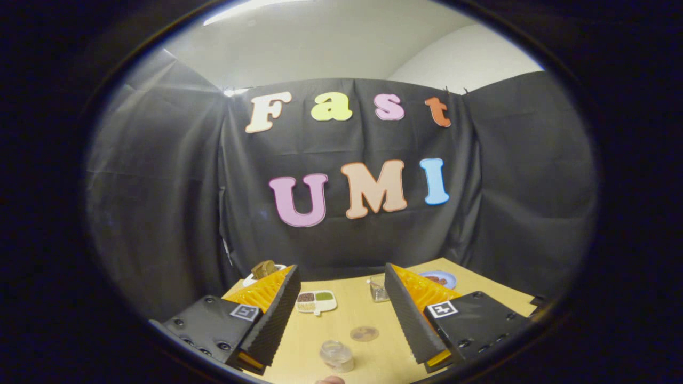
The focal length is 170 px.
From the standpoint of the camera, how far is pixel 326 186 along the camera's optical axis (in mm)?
839

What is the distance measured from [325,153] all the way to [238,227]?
0.626m

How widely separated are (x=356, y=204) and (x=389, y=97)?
789mm

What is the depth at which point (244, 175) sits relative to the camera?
77.9 cm

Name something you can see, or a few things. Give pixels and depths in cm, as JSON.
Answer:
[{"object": "counter", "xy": [480, 285], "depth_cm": 47.6}]

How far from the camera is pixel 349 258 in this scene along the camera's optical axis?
2.777ft

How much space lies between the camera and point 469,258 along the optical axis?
38.58 inches

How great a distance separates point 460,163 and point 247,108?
1.398 m

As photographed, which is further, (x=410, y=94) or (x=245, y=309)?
(x=410, y=94)

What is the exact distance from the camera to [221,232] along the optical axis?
726 mm

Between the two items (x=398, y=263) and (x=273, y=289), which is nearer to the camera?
(x=273, y=289)

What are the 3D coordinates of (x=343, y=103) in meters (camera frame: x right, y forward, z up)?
(-0.023, 0.861, 0.628)

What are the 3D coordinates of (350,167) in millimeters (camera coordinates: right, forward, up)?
(14, 850, 176)

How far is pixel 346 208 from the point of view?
84.8 cm

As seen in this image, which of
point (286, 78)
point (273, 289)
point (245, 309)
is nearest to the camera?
point (245, 309)

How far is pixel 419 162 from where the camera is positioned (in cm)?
91.2

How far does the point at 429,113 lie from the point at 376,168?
0.622 meters

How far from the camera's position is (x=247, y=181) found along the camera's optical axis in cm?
78.2
